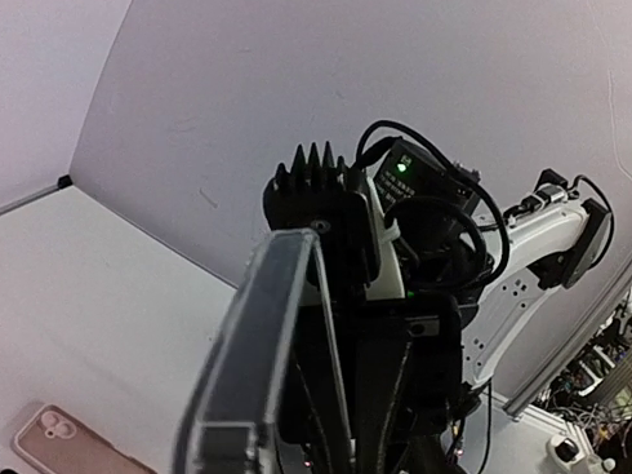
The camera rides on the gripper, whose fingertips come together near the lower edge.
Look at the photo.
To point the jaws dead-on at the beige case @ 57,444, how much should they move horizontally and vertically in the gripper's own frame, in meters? Left: 0.300 m, then down: 0.256 m
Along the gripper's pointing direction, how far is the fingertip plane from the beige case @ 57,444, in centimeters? 15.6 cm
